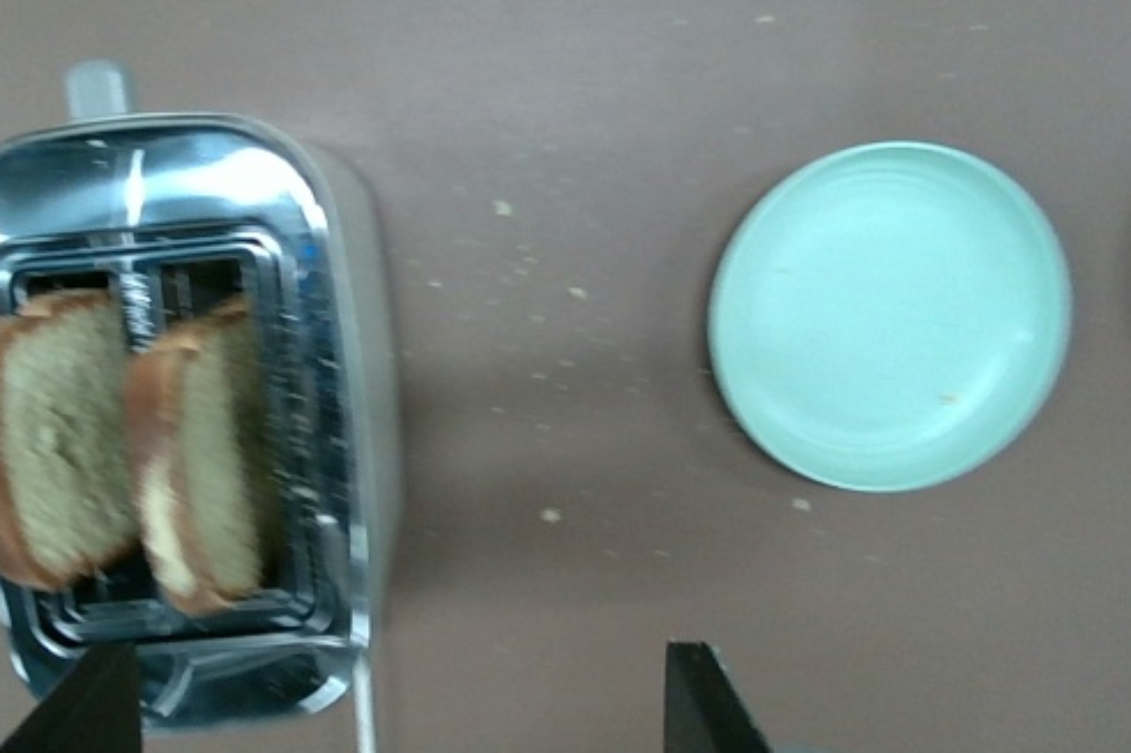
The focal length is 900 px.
Given that the bread slice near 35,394 won't move, must the plate near 892,302 go left or right to reach it?
1) left 2) right
Answer: 1) left
Fingers open to 33 cm. Is the plate near 892,302 too wide for them?
1) No 2) Yes
Answer: 1) No
The bread slice is fixed in place. Closer to the camera or farther from it: which way does the plate near 892,302 have to go to reach it?
1) farther 2) closer
Answer: 2) closer
